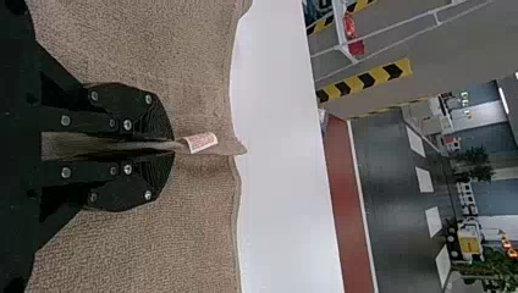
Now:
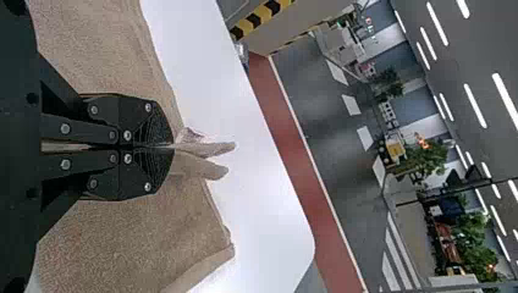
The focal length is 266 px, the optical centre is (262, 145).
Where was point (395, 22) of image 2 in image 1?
[497, 99]
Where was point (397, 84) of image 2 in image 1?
[485, 168]
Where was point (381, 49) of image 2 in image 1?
[473, 124]
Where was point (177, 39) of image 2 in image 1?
[271, 237]
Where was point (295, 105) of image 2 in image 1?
[363, 175]
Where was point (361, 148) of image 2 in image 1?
[426, 232]
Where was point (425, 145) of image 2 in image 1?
[512, 253]
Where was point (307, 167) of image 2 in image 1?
[360, 249]
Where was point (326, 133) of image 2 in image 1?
[390, 211]
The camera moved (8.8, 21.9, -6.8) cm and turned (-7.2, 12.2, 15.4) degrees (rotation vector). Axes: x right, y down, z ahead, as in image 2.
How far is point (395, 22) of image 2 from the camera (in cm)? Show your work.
In image 1: (497, 99)
Lens distortion: small
With the camera's turn undone = (497, 99) rotated by (7.2, -12.2, -15.4) degrees = (397, 25)
Disparity in y = 25 - 22 = 3 px, too small to triangulate
Depth ≈ 1283.3 cm
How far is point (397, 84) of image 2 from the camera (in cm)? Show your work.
In image 1: (485, 168)
Lens distortion: small
With the camera's turn undone = (485, 168) rotated by (7.2, -12.2, -15.4) degrees = (398, 88)
Disparity in y = 88 - 84 = 4 px, too small to triangulate
Depth ≈ 1337.6 cm
